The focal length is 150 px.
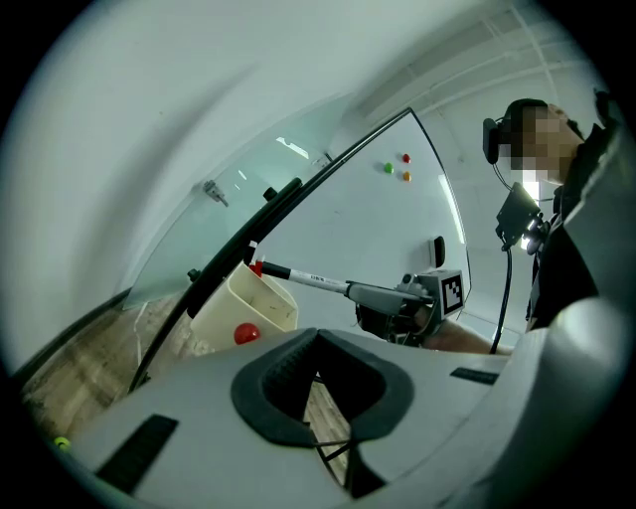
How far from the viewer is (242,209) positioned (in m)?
1.06

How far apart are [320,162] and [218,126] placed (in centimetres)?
151.6

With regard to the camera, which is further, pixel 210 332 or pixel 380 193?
pixel 380 193

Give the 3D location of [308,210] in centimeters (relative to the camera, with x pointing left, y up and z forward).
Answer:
(1.8, 8.3, 28.3)

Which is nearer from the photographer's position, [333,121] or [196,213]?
[196,213]

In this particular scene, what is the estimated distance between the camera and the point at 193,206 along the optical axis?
0.69 metres

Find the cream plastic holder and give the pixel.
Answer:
(244, 297)

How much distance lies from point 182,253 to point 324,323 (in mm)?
1096

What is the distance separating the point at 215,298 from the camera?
0.15 meters

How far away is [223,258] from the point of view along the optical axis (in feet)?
0.74

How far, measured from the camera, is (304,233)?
0.29 metres

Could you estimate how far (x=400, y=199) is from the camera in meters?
0.37

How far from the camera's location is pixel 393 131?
34.2cm

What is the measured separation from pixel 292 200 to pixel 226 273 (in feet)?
0.58

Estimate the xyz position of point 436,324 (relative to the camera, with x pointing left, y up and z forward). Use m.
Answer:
(-0.164, -0.098, 0.163)

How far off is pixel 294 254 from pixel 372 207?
21.3 cm

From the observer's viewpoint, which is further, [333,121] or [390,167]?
[333,121]

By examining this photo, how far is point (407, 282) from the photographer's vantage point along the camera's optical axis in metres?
0.23
